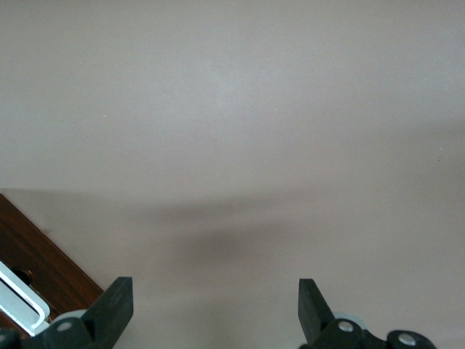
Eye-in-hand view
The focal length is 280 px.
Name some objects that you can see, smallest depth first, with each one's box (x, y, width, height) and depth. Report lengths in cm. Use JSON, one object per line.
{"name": "silver metal handle", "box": [0, 262, 50, 75], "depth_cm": 43.0}
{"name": "dark brown wooden board", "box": [0, 194, 102, 135], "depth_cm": 54.3}

